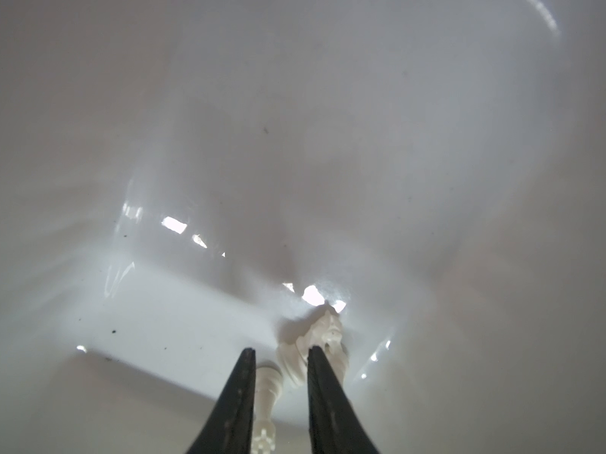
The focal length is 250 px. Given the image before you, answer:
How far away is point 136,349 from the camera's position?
11.8 centimetres

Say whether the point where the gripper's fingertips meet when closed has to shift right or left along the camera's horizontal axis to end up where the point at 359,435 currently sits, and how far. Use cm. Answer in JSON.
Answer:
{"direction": "right", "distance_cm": 2.1}

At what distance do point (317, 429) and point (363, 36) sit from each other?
0.380ft

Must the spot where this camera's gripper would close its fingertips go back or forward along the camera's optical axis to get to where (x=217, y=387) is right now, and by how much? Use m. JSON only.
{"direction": "forward", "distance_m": 0.034}

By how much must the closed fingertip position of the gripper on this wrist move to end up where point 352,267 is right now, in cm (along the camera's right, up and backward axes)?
(2.9, 3.2, -1.7)

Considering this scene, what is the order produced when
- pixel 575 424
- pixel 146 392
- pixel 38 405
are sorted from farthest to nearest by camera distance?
pixel 146 392 → pixel 38 405 → pixel 575 424

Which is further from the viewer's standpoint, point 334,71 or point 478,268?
point 478,268

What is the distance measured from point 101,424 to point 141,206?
3.77 inches

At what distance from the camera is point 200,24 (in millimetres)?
78

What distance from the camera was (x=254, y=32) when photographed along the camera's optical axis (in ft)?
0.264

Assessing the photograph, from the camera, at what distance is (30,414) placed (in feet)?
0.312

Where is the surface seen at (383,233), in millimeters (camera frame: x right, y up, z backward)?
(32, -2, -108)

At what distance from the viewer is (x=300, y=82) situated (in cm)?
8.7

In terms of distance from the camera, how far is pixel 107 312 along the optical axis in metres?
0.109

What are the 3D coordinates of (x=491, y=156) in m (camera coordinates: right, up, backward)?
(0.070, 0.025, -0.101)

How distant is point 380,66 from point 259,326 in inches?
4.31

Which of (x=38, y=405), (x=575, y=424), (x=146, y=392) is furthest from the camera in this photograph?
(x=146, y=392)

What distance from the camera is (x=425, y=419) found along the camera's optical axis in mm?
109

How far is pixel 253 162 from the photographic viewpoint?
0.094m

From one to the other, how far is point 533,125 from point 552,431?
90 mm

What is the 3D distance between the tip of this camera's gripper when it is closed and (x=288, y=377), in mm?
38

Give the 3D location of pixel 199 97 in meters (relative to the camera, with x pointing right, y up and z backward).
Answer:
(-0.036, 0.042, -0.085)

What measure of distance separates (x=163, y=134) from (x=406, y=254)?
0.106 metres

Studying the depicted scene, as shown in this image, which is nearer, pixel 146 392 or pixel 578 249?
pixel 578 249

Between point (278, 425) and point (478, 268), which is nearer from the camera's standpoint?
point (478, 268)

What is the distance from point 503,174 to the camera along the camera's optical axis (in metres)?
0.104

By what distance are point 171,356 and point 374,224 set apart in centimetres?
11.1
